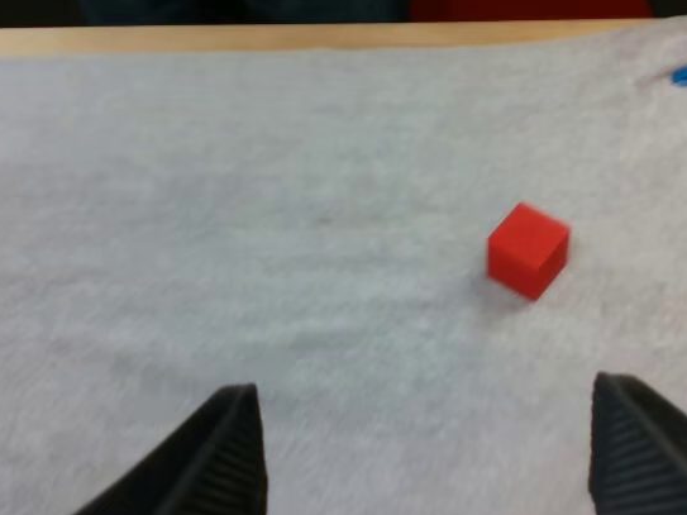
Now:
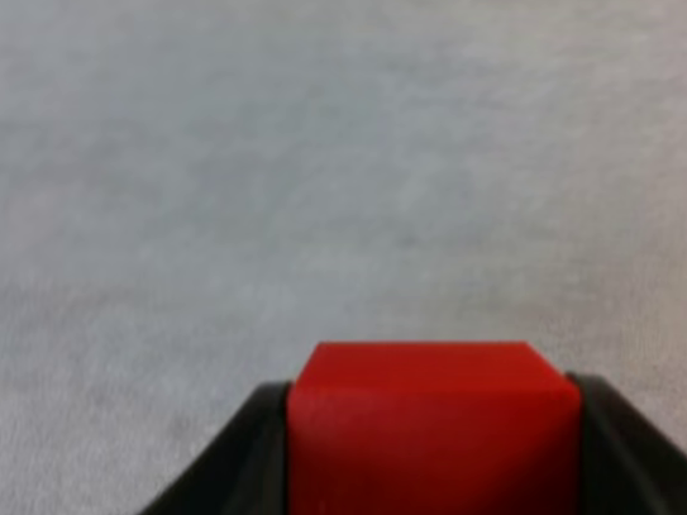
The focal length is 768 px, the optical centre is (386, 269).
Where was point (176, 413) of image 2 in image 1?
[125, 350]
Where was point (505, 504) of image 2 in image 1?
out of view
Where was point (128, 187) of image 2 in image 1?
[107, 202]
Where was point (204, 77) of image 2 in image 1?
[173, 130]
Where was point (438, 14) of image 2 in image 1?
[350, 80]
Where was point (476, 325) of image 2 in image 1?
[372, 274]
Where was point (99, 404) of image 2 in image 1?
[65, 347]
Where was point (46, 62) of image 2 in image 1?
[57, 130]
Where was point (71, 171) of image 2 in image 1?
[66, 195]
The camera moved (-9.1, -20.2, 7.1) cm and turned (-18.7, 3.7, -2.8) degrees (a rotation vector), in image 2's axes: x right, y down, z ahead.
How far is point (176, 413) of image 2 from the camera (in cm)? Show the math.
Same point in image 1: (125, 350)
Lens distortion: small
Without the rotation = (125, 350) rotated by (18.7, -3.7, 2.8) degrees = (64, 80)
Disparity in y = 80 - 413 = -333 px
Pixels from centre = 80 - 269 = -189 px
Depth = (focal length × move down - pixels from centre × move ahead) / disparity = (768 × (-20.2) - (-189) × 7.1) / (-333) = (-15513.6 - (-1341.9)) / (-333) = -14171.7 / (-333) = 42.6 cm
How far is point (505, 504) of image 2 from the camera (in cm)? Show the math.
Same point in image 1: out of view, so can't triangulate
Depth ≈ 11.2 cm
